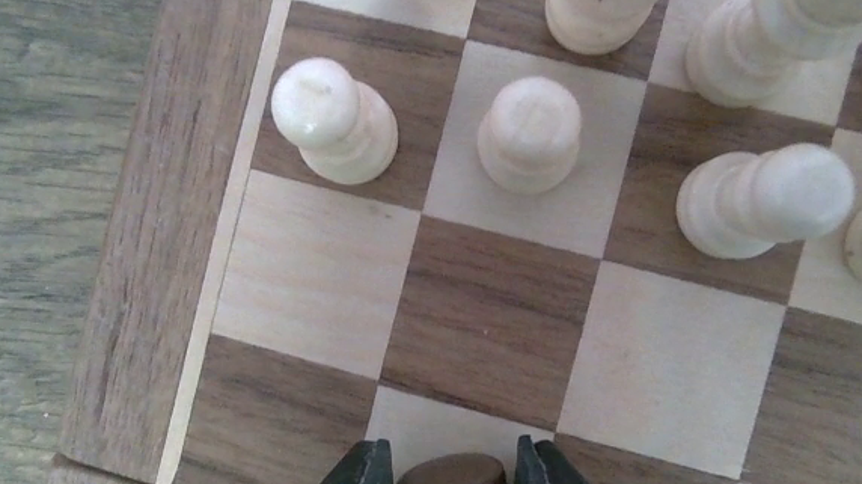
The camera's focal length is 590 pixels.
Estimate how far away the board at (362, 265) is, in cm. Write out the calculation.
Real size ≈ 12.5 cm
Opposite edges: (101, 265), (844, 265)
Apparent size = 844 - 101 = 743 px
Distance = focal length × real size / apparent size = 590 × 12.5 / 743 = 9.9 cm
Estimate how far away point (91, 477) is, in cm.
10.4
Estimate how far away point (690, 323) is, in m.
0.095
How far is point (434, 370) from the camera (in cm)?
9.9
